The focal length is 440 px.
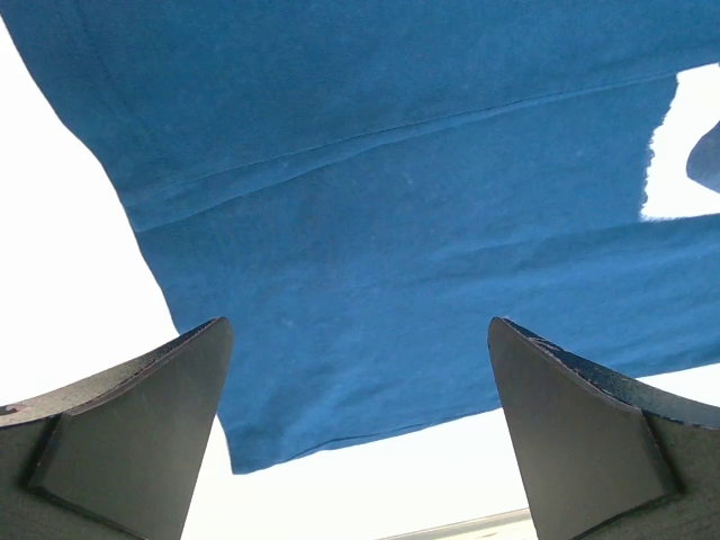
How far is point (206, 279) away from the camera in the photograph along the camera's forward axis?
0.224 metres

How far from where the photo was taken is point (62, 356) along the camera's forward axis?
24.7 centimetres

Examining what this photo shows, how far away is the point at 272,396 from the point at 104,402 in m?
0.197

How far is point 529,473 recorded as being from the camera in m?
0.115

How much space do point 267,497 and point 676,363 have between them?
308mm

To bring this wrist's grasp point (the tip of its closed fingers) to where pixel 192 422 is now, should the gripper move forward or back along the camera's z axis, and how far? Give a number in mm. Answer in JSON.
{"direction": "back", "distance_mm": 33}

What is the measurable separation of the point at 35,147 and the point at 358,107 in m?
0.139

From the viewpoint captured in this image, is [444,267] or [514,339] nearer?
[514,339]

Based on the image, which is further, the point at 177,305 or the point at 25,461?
the point at 177,305

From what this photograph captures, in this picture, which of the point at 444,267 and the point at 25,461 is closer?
the point at 25,461

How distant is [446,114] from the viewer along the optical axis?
0.645ft

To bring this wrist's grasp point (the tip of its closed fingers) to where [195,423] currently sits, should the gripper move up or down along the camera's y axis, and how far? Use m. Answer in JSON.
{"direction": "down", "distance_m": 0.022}

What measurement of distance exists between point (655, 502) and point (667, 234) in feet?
0.728

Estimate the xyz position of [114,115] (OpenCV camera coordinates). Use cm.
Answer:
(-10.5, -6.8, 18.5)

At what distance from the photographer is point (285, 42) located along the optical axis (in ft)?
0.577

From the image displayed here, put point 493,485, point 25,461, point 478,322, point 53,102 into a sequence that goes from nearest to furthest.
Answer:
point 25,461
point 53,102
point 478,322
point 493,485

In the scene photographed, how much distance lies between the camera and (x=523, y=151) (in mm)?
209

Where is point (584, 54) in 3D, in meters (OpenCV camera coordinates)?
(0.095, -0.096, 0.189)

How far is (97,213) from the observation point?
20.2 cm

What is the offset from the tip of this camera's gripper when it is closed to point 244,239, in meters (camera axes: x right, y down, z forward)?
(-0.056, -0.036, 0.066)

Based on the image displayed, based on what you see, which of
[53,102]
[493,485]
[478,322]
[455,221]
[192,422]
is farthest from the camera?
[493,485]

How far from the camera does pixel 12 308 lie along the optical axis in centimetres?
23.0

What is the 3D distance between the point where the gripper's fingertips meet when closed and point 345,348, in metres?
0.114

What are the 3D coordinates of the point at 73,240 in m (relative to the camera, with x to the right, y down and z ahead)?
(-0.139, -0.018, 0.209)

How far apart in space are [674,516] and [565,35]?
186 mm

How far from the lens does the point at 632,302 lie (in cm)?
26.3

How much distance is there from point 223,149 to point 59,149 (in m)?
0.068
